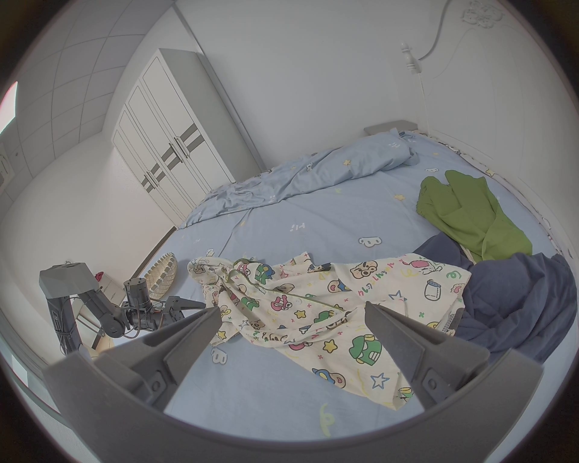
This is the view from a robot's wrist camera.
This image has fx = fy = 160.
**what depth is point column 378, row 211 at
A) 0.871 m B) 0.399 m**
B

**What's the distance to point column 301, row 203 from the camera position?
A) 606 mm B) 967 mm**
A

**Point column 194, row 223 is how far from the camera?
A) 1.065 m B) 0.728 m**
A

